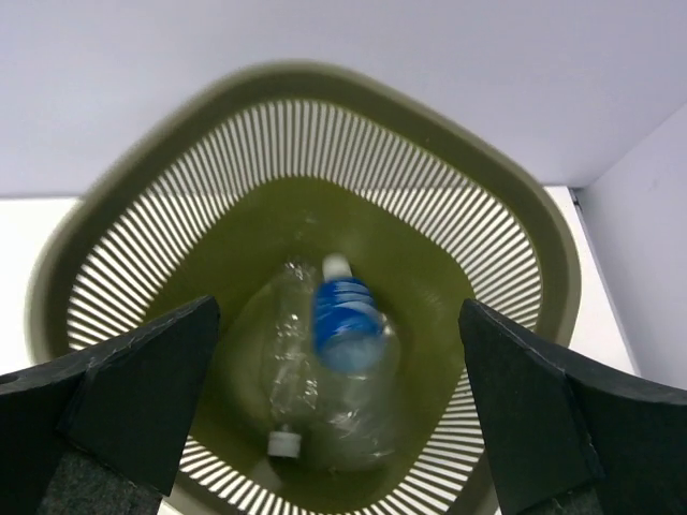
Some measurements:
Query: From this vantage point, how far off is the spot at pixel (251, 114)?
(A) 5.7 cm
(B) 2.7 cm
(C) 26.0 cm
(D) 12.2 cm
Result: C
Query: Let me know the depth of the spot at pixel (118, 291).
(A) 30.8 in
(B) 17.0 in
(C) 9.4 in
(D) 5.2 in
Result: C
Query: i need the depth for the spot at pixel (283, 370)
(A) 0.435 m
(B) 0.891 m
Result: A
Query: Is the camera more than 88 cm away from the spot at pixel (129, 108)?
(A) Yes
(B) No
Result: B
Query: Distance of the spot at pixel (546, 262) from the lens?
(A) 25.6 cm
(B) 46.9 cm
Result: A
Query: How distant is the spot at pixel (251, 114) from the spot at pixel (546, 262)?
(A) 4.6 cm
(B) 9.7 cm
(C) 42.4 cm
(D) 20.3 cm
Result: D
